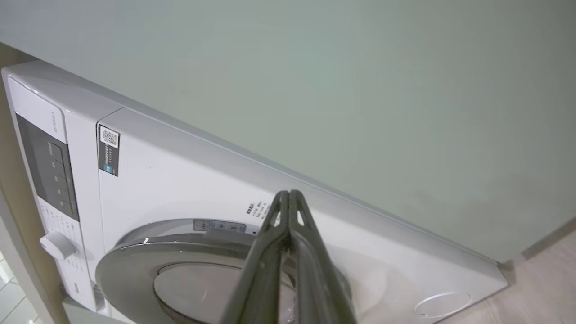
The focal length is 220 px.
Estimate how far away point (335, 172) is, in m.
0.289
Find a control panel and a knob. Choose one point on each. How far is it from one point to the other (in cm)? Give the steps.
Control panel: pixel (49, 166), depth ≈ 29.9 cm
Knob: pixel (56, 245), depth ≈ 38.2 cm
Offset across the image ≈ 16.2 cm
Depth offset = 38.2 - 29.9 = 8.3 cm
Total distance = sqrt(offset across the image^2 + depth offset^2) = sqrt(16.2^2 + 8.3^2) = 18.2 cm
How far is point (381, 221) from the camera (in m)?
0.333
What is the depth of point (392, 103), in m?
0.237
